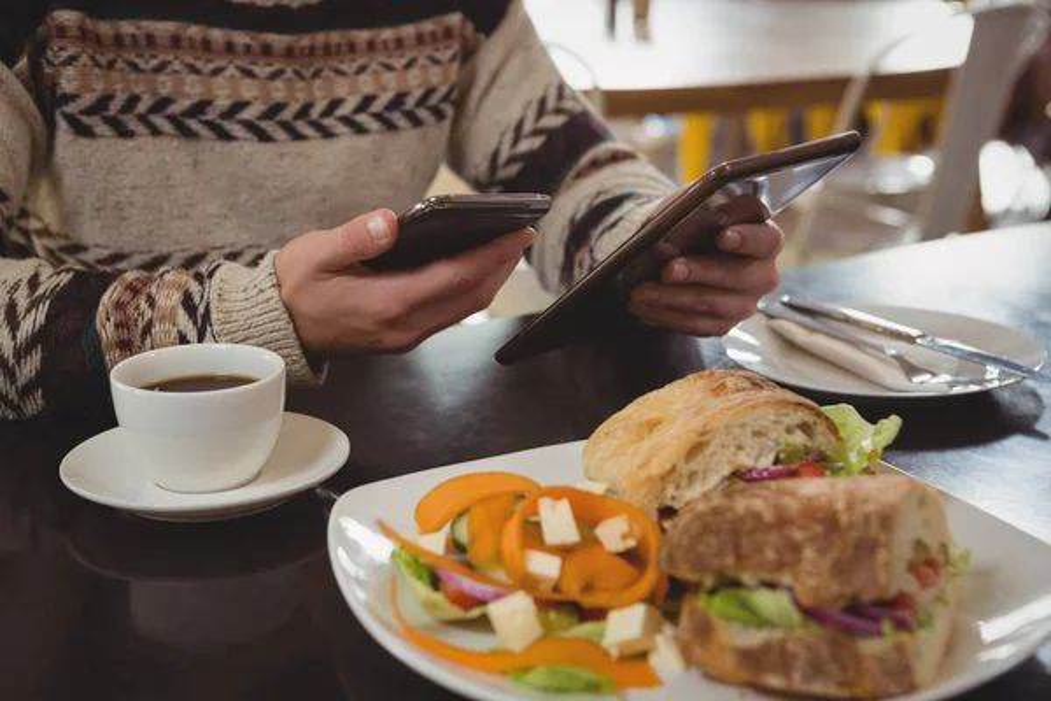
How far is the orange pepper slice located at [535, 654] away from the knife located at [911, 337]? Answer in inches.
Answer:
16.0 in
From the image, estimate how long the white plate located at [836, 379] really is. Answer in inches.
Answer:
7.1 in
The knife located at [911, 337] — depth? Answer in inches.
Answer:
37.9 in
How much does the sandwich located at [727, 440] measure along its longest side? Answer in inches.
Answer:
5.3 in
